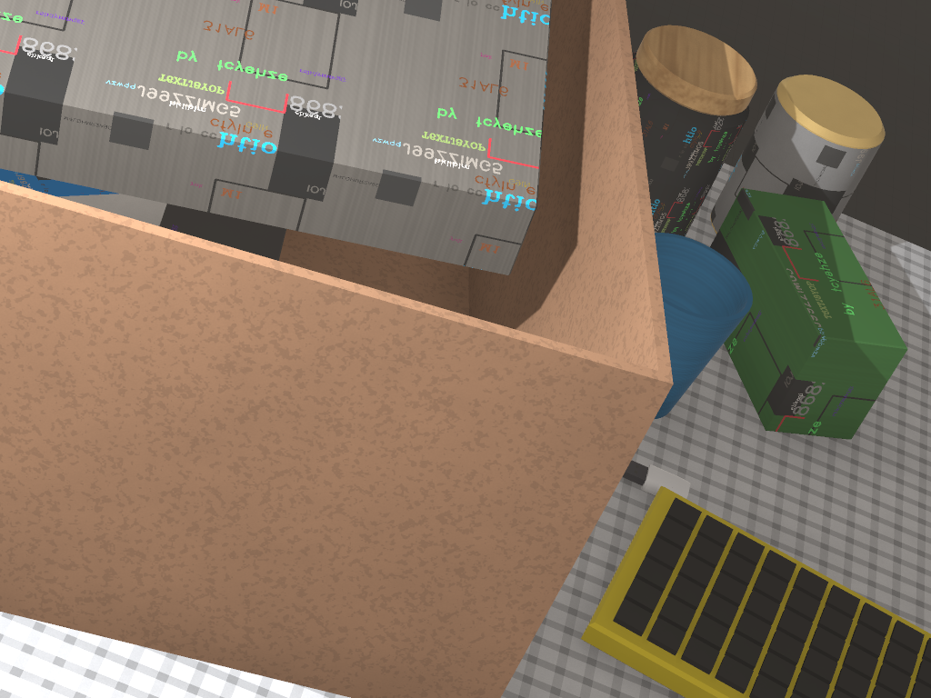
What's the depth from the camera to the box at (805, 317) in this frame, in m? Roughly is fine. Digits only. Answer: 1.3
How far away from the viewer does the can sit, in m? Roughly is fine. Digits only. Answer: 1.4
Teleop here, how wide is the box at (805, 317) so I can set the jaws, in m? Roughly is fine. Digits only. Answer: 0.1
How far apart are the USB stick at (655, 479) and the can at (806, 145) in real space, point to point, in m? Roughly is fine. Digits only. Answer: 0.3
